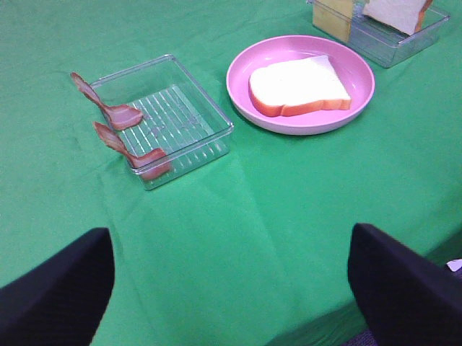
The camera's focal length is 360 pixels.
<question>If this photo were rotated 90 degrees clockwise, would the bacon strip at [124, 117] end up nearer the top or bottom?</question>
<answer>top</answer>
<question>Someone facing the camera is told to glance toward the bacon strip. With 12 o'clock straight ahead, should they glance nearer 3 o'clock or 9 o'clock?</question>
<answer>3 o'clock</answer>
